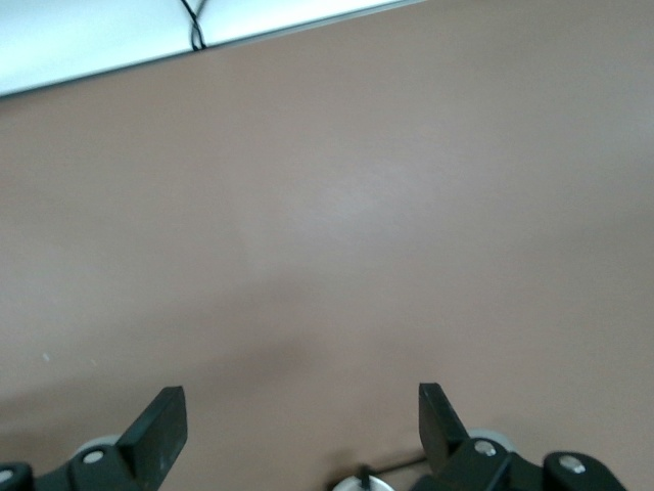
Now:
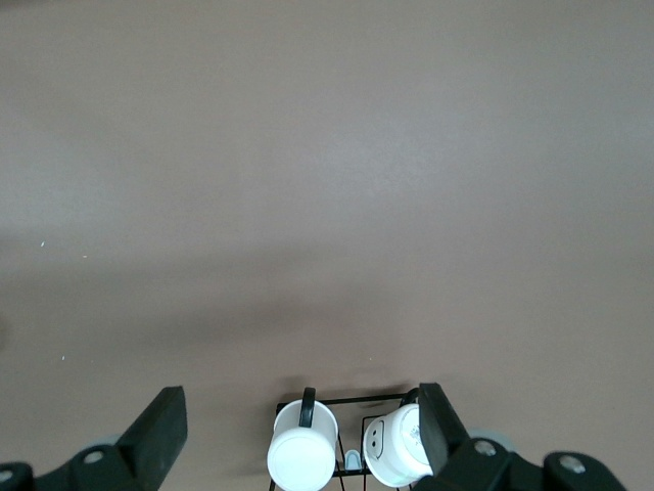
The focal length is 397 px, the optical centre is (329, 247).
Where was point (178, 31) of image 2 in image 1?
[163, 115]
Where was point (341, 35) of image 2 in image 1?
[328, 93]
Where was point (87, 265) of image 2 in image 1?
[98, 371]
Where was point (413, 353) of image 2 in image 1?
[459, 401]
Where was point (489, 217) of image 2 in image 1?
[508, 246]
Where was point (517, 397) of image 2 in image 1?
[576, 427]
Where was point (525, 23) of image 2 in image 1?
[503, 54]
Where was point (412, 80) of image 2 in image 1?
[405, 125]
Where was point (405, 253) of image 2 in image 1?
[431, 298]
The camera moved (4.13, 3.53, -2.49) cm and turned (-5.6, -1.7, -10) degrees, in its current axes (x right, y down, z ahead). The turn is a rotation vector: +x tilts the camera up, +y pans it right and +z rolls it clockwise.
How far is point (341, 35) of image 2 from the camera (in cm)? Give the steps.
Same point in image 1: (328, 93)
Lens distortion: small
Corrected for the turn = (328, 93) rotated by (5.6, 1.7, 10) degrees = (371, 50)
Disparity in x = 371 - 341 = 30 px
Pixels from centre = 371 - 329 = 42 px
Depth = (focal length × move right - pixels from centre × move ahead) / disparity = (397 × 4.13 - 42 × (-2.49)) / 30 = (1639.61 - (-104.58)) / 30 = 1744.19 / 30 = 58.1 cm
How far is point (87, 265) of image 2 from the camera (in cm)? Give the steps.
Same point in image 1: (98, 371)
Lens distortion: small
Corrected for the turn = (98, 371) rotated by (5.6, 1.7, 10) degrees = (104, 289)
Disparity in y = 289 - 265 = 24 px
Pixels from centre = 289 - 247 = 42 px
Depth = (focal length × move down - pixels from centre × move ahead) / disparity = (397 × 3.53 - 42 × (-2.49)) / 24 = (1401.41 - (-104.58)) / 24 = 1505.99 / 24 = 62.7 cm
